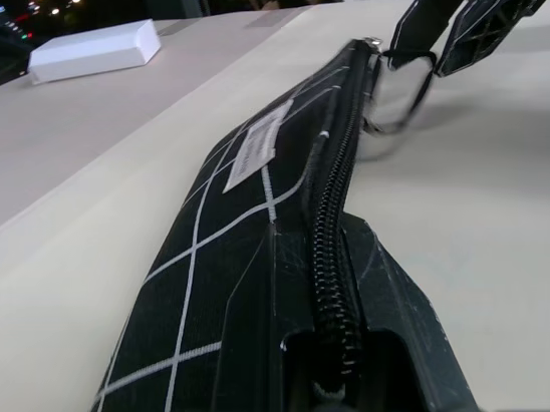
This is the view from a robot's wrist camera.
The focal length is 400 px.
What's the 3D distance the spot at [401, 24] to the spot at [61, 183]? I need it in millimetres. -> About 264 mm.
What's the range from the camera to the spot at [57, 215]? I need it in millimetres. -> About 259 mm.
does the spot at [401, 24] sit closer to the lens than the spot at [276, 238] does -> No.
